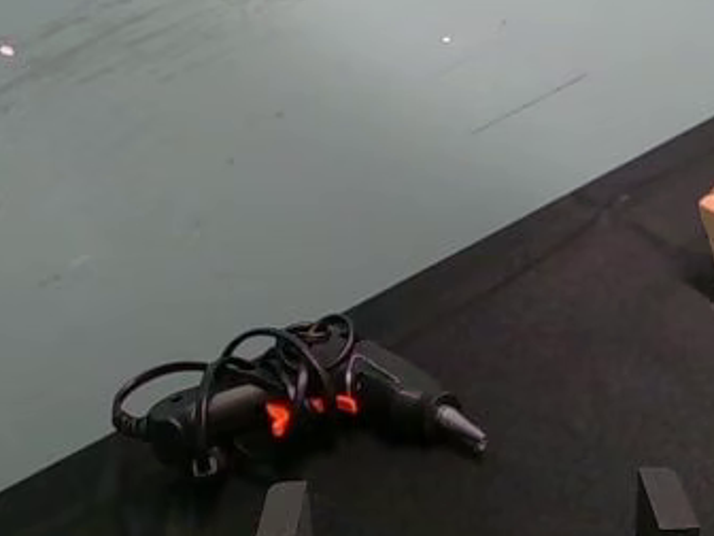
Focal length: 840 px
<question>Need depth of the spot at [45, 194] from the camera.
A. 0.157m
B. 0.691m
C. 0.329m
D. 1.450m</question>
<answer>B</answer>
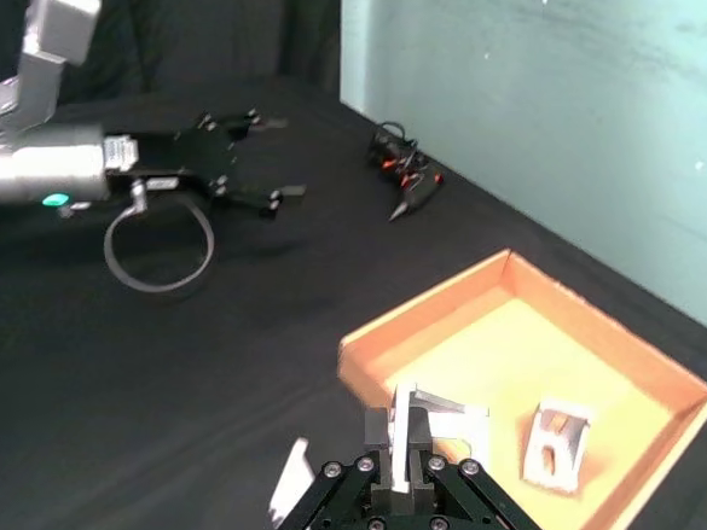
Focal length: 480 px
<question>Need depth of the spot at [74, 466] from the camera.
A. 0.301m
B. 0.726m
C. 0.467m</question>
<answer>A</answer>
